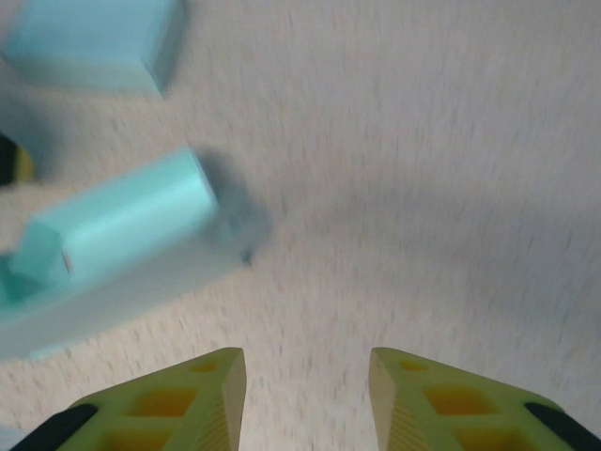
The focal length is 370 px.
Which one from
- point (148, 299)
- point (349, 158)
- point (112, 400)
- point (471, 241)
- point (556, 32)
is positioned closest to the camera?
point (112, 400)

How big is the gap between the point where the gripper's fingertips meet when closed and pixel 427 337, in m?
0.234

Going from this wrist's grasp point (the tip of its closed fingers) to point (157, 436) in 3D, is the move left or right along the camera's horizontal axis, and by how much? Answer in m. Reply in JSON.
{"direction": "left", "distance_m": 0.025}

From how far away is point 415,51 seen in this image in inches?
14.99

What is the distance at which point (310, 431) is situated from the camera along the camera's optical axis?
28.0 centimetres

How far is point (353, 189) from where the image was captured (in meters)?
0.338

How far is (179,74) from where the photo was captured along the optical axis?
38.4 cm

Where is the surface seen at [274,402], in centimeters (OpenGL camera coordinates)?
(-2.1, -13.6, -28.7)

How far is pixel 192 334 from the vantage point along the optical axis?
30.5cm

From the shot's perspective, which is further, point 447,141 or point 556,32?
point 556,32

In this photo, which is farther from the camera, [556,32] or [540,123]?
[556,32]

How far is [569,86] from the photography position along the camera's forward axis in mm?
361

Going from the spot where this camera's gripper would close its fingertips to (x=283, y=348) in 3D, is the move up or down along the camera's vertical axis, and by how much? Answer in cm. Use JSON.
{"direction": "down", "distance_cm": 6.2}

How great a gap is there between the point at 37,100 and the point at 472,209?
17.71 inches

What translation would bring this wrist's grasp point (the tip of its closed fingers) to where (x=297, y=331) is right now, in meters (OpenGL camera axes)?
(-0.005, -0.049, -0.210)

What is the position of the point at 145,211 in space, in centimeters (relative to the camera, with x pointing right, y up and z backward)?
(-14.2, 1.6, -33.2)

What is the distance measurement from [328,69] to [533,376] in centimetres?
33.4

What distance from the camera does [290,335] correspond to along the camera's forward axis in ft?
0.990

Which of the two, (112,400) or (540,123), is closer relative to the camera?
(112,400)

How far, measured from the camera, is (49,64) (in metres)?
0.355

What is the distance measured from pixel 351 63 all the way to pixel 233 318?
278 mm

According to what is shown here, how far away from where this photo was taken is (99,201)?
1.032ft

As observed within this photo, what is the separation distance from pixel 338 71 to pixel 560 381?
1.108ft

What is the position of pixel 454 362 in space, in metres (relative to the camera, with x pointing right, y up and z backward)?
(0.122, -0.106, -0.291)

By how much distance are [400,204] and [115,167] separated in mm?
274

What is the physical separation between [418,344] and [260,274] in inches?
5.59

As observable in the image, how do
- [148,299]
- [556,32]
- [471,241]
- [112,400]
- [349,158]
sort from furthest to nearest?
1. [556,32]
2. [349,158]
3. [471,241]
4. [148,299]
5. [112,400]
